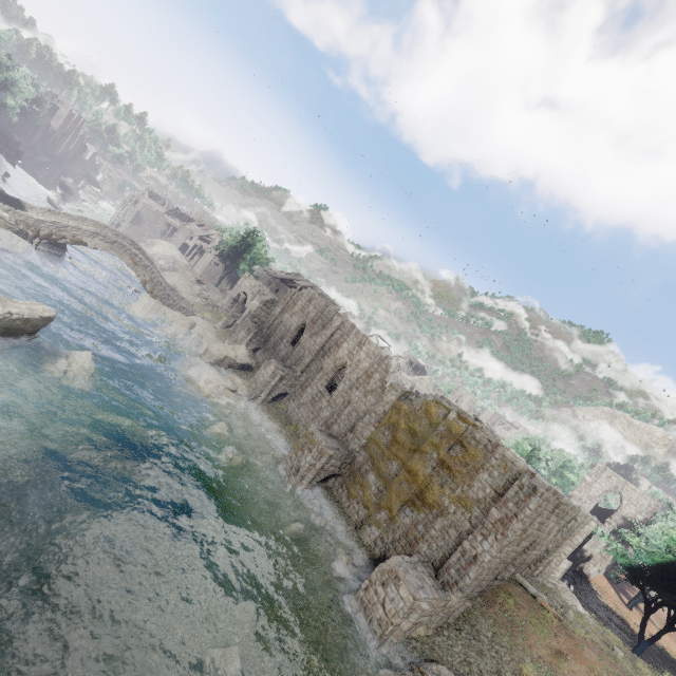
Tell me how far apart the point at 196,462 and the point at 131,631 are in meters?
9.31

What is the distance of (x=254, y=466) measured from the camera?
2170 centimetres

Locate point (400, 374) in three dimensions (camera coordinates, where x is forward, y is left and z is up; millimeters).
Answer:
(77500, -14410, -8355)

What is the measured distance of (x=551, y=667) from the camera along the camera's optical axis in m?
16.7

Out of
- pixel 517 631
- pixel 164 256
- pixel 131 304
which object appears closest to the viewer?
pixel 517 631

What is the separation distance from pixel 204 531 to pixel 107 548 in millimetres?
4089

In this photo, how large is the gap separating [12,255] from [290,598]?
30.7 metres

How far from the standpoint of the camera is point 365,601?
15.2m

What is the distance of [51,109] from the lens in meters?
73.3

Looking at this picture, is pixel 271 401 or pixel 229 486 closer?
pixel 229 486

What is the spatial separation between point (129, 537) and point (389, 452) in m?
14.3

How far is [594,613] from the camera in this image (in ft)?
89.7

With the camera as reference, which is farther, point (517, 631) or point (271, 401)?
point (271, 401)

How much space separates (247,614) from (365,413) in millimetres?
13791

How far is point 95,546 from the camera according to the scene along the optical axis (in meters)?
12.0

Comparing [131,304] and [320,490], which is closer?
[320,490]

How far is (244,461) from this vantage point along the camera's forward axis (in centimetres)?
2145

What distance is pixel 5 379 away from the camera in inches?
625

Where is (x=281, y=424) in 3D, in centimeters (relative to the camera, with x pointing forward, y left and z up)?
(2812, 470, -716)

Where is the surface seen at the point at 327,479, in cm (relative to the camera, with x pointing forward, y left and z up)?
(2372, 70, -990)

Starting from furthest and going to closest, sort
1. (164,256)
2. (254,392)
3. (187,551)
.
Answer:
(164,256) → (254,392) → (187,551)

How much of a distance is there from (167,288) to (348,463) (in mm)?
27042

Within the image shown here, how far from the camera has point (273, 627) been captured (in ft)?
42.7
